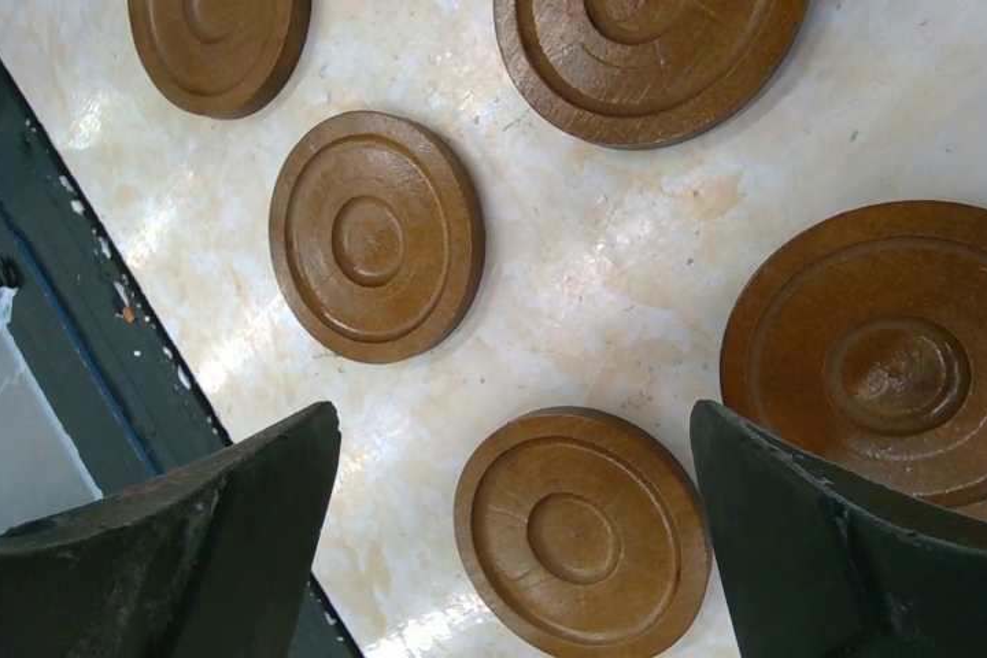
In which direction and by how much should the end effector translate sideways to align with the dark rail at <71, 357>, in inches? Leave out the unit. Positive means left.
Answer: 11.2
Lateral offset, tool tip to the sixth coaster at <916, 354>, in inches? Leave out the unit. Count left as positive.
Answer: -5.0
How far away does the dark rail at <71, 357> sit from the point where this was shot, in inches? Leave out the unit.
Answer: 14.5
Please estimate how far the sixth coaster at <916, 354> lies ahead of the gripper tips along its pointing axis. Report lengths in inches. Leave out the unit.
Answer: 1.4
